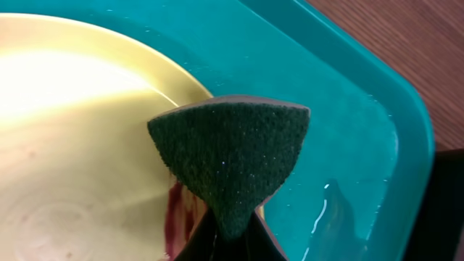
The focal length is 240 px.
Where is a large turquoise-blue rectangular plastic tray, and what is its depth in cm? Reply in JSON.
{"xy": [258, 47], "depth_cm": 14.5}
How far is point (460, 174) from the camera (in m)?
0.140
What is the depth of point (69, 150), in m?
0.108
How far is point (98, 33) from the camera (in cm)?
10.3
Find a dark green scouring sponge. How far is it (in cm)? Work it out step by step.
Pixel: (228, 138)
Edges: (186, 185), (291, 103)
Apparent size = √((291 - 186)² + (185 - 103)²) = 133 px
Real size ≈ 4.4 cm
Depth = focal length · real size / apparent size = 240 · 4.4 / 133 = 7.9 cm
